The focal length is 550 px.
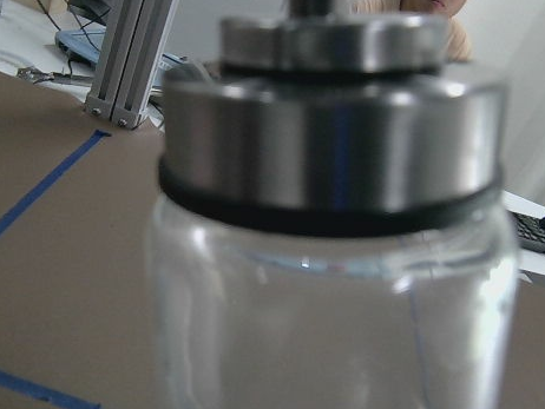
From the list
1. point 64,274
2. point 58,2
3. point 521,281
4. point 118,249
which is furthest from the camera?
point 58,2

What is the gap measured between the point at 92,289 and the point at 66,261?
0.116ft

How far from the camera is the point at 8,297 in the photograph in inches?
14.64

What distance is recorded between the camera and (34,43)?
3.412ft

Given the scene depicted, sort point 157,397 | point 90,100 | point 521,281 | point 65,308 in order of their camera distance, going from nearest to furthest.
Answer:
point 157,397 < point 65,308 < point 90,100 < point 521,281

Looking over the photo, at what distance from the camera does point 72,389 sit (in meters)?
0.331

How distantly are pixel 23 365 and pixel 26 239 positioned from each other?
0.126 metres

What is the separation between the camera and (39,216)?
456mm

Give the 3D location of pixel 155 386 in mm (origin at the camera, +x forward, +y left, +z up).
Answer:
(358, 77, -119)

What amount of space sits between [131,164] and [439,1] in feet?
4.547

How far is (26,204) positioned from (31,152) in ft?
0.296

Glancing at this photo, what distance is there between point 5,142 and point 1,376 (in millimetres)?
288

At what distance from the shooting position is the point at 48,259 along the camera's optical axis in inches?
16.44

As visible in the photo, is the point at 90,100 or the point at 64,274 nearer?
the point at 64,274

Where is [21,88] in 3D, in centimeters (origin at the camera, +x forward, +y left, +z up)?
(63.8, 29.6, 13.7)

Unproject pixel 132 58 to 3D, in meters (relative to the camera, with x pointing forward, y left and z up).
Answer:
(0.602, 0.155, 0.163)

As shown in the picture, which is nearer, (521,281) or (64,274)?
(64,274)

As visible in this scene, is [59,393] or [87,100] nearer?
[59,393]

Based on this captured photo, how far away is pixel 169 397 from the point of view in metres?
0.322

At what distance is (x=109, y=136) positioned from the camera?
2.026 feet

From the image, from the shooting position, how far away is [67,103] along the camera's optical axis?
0.651m

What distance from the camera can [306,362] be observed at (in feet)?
0.943

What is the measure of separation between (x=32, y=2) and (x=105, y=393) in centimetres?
110.9
